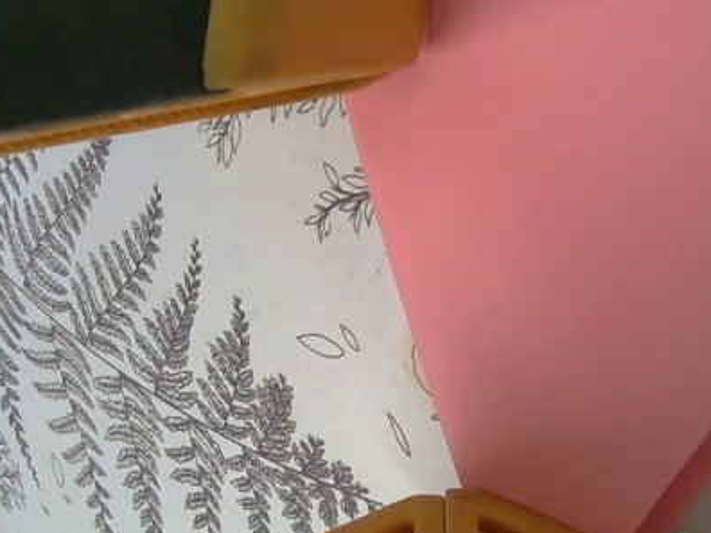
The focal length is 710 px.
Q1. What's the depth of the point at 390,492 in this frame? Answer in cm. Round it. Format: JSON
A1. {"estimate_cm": 11}

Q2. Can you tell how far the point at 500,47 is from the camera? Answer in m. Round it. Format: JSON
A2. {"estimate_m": 0.08}

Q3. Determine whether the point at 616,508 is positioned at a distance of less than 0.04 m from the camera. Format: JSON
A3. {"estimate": false}

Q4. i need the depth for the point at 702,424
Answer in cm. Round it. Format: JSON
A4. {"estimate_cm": 7}

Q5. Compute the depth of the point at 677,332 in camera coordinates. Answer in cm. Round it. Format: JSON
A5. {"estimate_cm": 7}

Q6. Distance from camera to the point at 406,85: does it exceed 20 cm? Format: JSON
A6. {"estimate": false}

